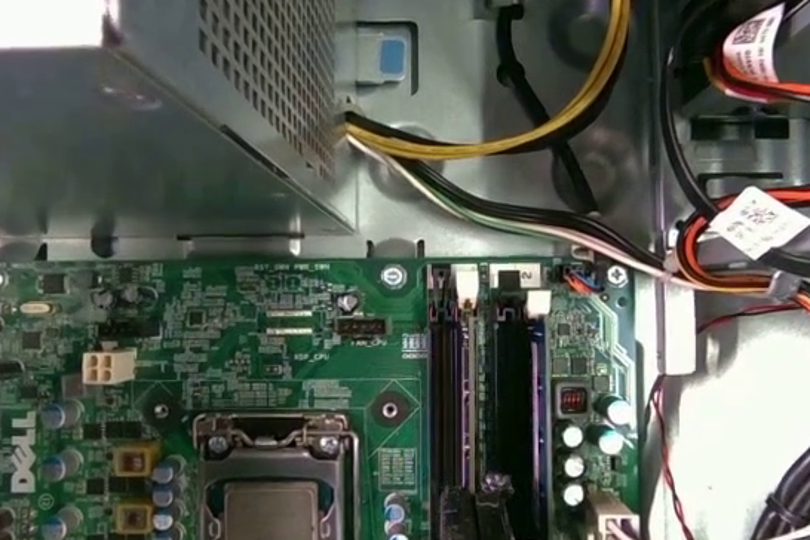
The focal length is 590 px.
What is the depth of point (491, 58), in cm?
20.6
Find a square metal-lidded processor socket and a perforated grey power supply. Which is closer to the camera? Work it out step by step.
Square metal-lidded processor socket: at (267, 505), depth ≈ 18.5 cm
Perforated grey power supply: at (186, 67), depth ≈ 6.8 cm
Compare the depths: 6.8 < 18.5
Closer to the camera: perforated grey power supply
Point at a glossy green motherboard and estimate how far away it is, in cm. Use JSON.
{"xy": [186, 337], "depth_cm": 19.3}
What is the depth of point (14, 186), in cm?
11.6
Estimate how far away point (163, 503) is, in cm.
18.3
